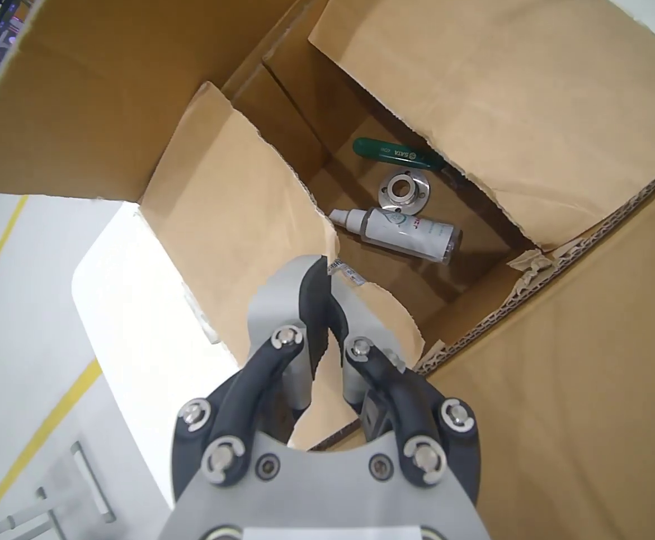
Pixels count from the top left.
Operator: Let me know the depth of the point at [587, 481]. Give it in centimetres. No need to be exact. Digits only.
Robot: 9
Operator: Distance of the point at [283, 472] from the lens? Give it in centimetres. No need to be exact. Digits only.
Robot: 6
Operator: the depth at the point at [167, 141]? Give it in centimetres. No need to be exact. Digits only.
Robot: 20
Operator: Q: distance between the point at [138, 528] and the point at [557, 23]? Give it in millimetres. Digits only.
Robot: 2096
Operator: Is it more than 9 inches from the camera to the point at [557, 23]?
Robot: No.
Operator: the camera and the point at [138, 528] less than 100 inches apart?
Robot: Yes.
